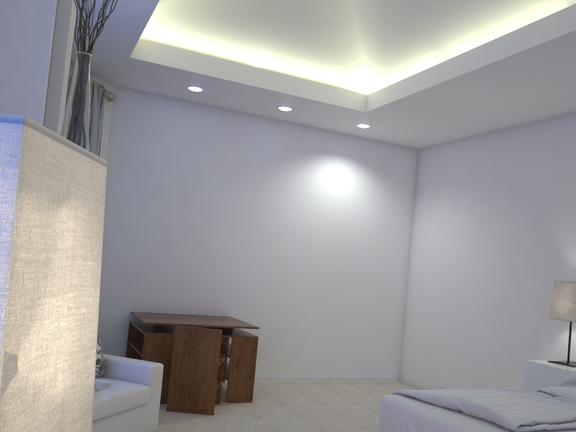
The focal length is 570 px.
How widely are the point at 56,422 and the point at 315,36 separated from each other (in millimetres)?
4383

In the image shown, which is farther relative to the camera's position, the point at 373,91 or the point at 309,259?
the point at 309,259

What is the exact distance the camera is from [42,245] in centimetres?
48

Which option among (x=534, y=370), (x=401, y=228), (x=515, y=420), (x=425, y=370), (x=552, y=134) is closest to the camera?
(x=515, y=420)

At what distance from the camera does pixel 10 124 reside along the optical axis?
44 centimetres

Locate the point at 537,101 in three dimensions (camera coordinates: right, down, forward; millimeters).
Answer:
(1857, -852, 4263)

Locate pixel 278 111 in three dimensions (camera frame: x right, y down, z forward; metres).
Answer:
(-0.08, -0.95, 5.28)

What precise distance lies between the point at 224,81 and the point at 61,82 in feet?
11.2

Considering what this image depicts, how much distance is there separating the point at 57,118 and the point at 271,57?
144 inches

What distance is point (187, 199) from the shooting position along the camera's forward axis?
5186 mm

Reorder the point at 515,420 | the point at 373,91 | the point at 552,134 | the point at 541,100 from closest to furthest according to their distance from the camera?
the point at 515,420 < the point at 541,100 < the point at 552,134 < the point at 373,91

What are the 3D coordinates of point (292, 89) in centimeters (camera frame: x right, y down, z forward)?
(4, -103, 473)

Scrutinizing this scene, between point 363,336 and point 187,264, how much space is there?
2.00 meters

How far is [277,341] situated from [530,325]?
228 cm

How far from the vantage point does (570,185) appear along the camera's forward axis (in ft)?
14.3

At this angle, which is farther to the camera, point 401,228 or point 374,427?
point 401,228

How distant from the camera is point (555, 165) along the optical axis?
4.52m

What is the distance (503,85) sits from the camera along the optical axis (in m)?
3.99

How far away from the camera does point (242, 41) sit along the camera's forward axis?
4.53 m

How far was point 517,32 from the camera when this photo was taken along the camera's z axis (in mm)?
3448

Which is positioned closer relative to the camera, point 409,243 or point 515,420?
point 515,420

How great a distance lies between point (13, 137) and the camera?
0.44 m

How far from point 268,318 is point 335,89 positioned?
2.19m
